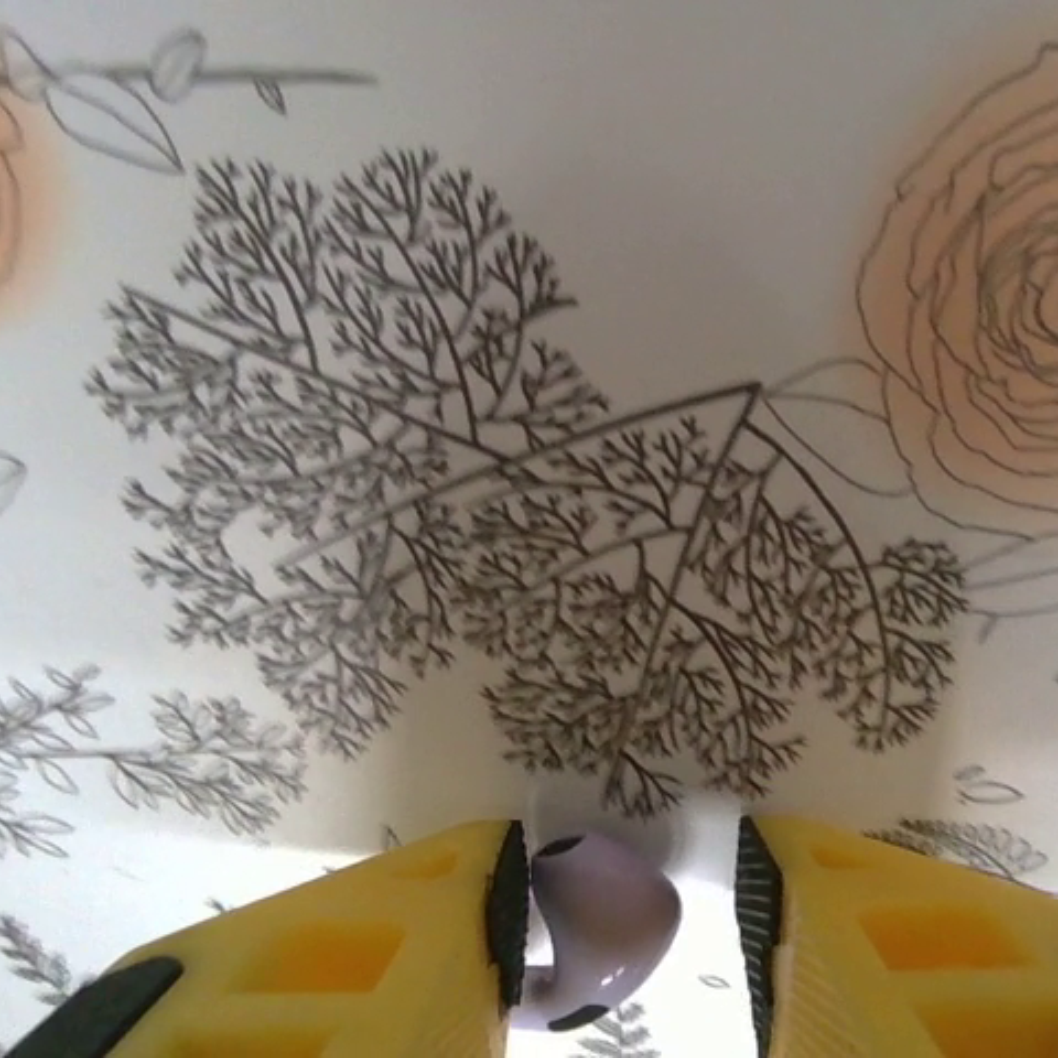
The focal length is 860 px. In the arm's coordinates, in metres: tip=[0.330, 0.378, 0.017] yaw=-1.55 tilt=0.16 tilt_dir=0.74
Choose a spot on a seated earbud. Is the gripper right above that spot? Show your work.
Seated earbud: pixel (609, 904)
Going straight down, the gripper lands at: (634, 856)
Gap right in the picture ~ -0.003 m
Gap up in the picture ~ -0.002 m
Picture right, in the arm's axes = (cos(yaw), sin(yaw)) = (cos(-1.55), sin(-1.55)) = (0.021, -1.000)
Picture up, in the arm's axes = (-sin(yaw), cos(yaw)) = (1.000, 0.021)
Move = gap right * picture right + gap up * picture up = -0.003 * (0.021, -1.000) + (-0.002) * (1.000, 0.021) = (-0.002, 0.003) m
Goal = tip + move = (0.330, 0.378) + (-0.002, 0.003) = (0.328, 0.381) m
Distance to move = sqrt((-0.002)**2 + 0.003**2) = 0.004 m
Lined up (within 0.02 m)? 0.004 < 0.02, so yes
